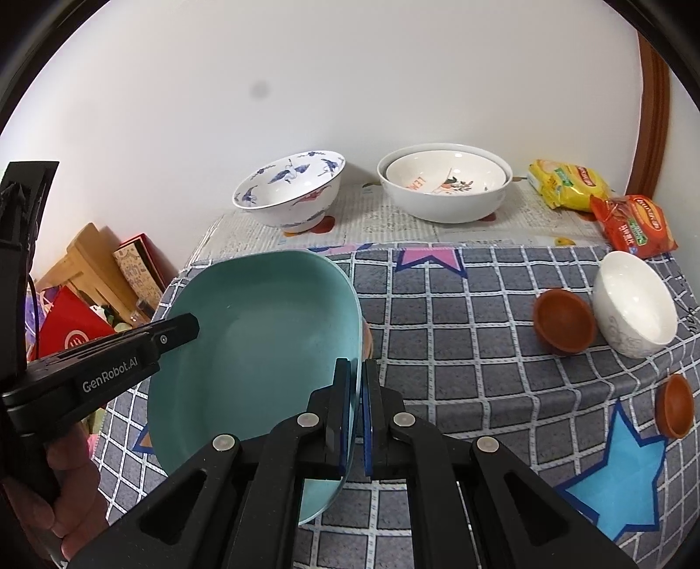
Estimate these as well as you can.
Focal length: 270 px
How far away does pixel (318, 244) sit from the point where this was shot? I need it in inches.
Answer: About 14.5in.
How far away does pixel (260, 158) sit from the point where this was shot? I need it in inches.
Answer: About 17.2in.
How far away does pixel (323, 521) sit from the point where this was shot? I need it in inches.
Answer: About 6.0in.
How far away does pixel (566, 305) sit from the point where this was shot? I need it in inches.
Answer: About 8.2in.
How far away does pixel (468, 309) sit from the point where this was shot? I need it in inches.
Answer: About 10.1in.
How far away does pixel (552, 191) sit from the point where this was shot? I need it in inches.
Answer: About 12.5in.
